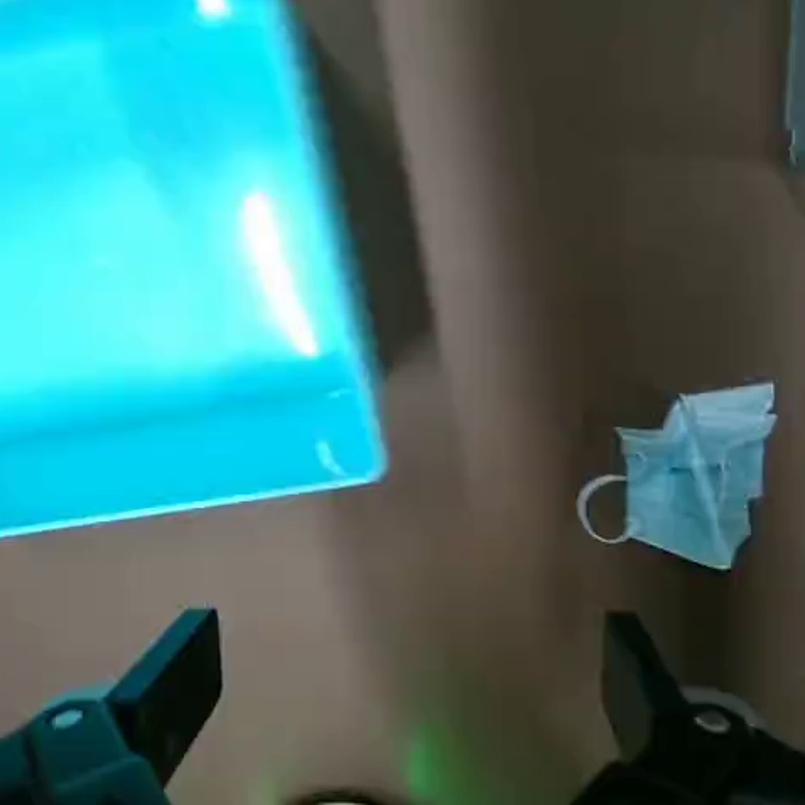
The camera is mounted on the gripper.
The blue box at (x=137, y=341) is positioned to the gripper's left.
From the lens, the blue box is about 41.0 cm away.
